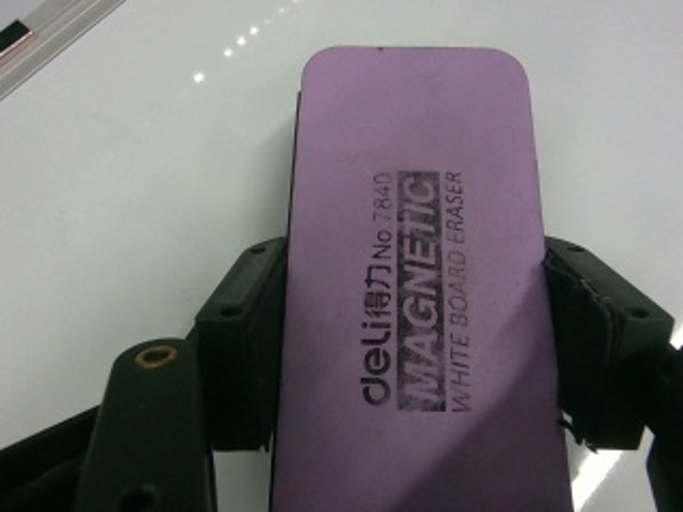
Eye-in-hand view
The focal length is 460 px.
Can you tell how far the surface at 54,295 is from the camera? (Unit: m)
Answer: 0.127 m
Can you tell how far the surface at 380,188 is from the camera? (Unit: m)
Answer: 0.088 m
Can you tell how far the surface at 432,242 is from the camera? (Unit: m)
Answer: 0.084 m
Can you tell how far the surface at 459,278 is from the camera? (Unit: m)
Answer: 0.082 m
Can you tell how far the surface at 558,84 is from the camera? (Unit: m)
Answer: 0.133 m
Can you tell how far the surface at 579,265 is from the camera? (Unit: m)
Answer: 0.078 m
